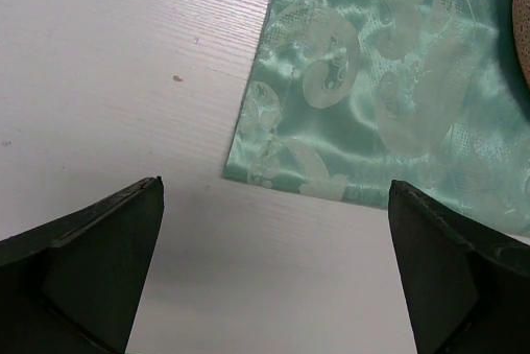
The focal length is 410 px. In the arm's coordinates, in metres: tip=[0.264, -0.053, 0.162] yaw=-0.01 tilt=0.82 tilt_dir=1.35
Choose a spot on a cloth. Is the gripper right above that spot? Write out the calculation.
Cloth: at (385, 78)
Where the gripper would land: (238, 148)
Error right in the image ~ 0.111 m
Error up in the image ~ 0.049 m
Image right, in the arm's axes = (cos(yaw), sin(yaw)) = (cos(-0.01), sin(-0.01)) = (1.000, -0.010)
Image up, in the arm's axes = (-sin(yaw), cos(yaw)) = (0.010, 1.000)
Move = error right * image right + error up * image up = 0.111 * (1.000, -0.010) + 0.049 * (0.010, 1.000) = (0.111, 0.048) m
Goal = tip + move = (0.264, -0.053) + (0.111, 0.048) = (0.375, -0.005) m
Length of the move = sqrt(0.111**2 + 0.048**2) = 0.121 m
Lined up (within 0.02 m)? 0.121 >= 0.02, so no
